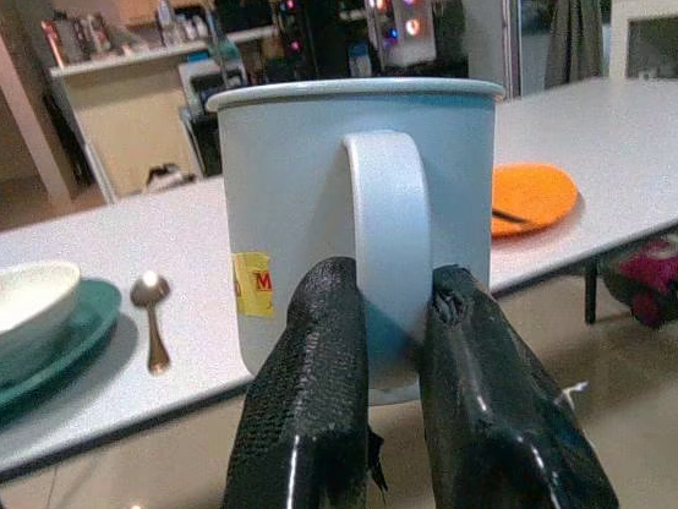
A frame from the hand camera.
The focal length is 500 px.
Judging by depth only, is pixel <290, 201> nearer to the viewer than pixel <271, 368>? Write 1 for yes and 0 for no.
0
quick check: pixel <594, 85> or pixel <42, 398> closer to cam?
pixel <42, 398>
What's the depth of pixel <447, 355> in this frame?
about 0.072 m
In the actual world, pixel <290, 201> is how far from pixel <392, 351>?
about 0.042 m
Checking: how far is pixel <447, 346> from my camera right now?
about 0.073 m
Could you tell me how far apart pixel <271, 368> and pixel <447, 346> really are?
about 0.026 m
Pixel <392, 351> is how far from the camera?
about 0.087 m
